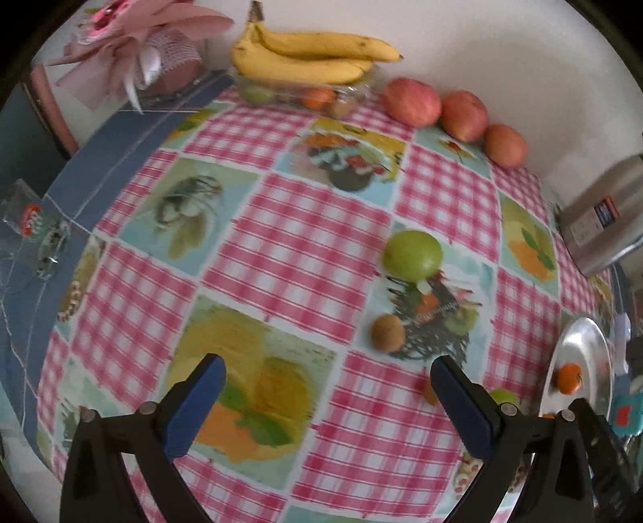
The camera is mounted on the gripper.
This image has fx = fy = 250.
[INFO] point-to-point distance the kiwi near <387, 333>–the green apple near <412, 254>: 5.8cm
[INFO] width across the kiwi near <387, 333>: 2.5cm
